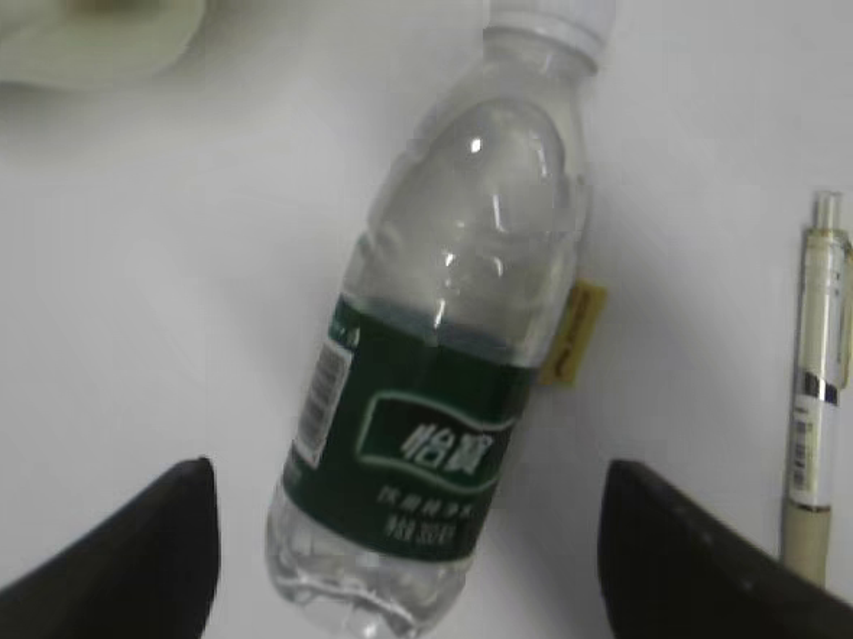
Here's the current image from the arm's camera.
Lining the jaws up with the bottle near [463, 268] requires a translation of 15 millimeters right and 26 millimeters up.
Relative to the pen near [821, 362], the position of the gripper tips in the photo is lower.
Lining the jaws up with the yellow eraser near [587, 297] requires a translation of 56 millimeters right and 6 millimeters up.
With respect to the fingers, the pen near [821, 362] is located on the right.
